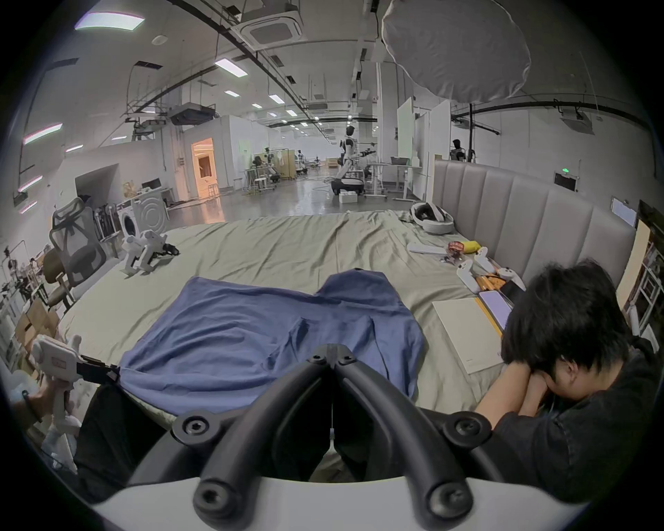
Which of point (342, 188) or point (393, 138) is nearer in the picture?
point (342, 188)

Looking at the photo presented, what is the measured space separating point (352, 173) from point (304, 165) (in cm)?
301.0

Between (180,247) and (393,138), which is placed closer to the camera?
(180,247)

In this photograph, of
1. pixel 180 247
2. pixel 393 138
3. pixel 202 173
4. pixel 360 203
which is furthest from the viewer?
pixel 202 173

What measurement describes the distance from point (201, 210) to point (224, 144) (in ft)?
10.05

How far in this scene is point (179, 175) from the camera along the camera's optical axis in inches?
214.96

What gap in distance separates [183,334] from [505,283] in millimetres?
891

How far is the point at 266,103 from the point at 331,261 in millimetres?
8210

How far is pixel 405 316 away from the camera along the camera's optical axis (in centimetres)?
40.9

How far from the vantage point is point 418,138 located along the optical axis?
10.396 feet

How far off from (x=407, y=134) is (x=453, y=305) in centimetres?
411.8

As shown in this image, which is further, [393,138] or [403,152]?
[393,138]

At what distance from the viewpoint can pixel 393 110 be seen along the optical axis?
4.46 metres

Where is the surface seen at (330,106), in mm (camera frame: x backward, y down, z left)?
(-6015, -6188, 79)

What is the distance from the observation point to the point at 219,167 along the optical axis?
5949 millimetres

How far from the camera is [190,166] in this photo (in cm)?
564.0

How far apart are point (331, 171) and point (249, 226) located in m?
6.29

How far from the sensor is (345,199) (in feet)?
11.52

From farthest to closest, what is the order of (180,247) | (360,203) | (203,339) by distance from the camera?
(360,203), (180,247), (203,339)

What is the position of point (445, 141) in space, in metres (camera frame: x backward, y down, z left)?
(-2.054, -1.714, -1.557)

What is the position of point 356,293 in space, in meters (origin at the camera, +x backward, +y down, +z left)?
(-0.467, 0.066, -0.058)

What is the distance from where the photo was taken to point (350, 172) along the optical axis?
433.0 centimetres

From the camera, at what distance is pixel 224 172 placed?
603.9cm
